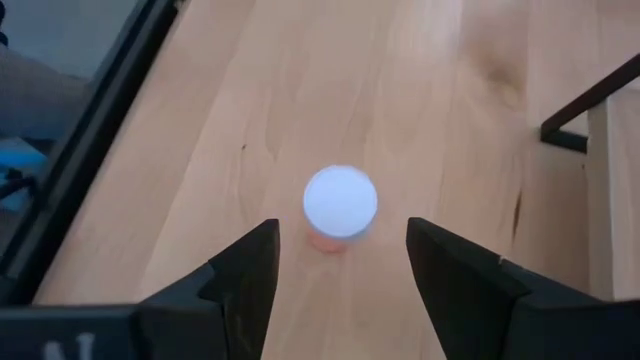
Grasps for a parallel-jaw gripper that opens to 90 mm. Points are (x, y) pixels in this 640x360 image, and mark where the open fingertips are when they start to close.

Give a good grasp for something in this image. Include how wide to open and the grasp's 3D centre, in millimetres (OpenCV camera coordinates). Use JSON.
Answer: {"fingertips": [[282, 205], [388, 235]], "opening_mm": 49, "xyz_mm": [7, 19, 144]}

